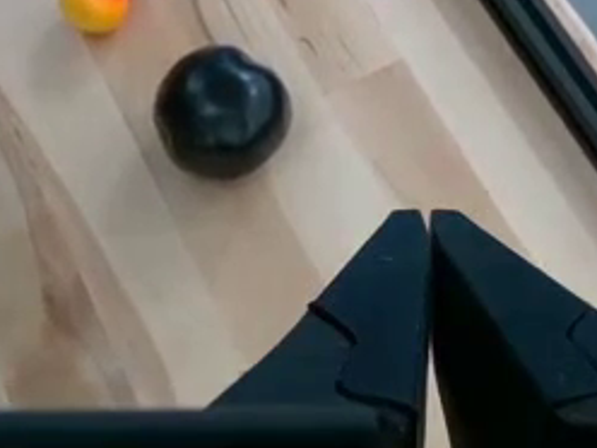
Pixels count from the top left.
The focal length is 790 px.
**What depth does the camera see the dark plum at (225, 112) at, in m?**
Around 0.323 metres.

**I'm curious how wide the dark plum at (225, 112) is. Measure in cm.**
Around 5.6 centimetres.

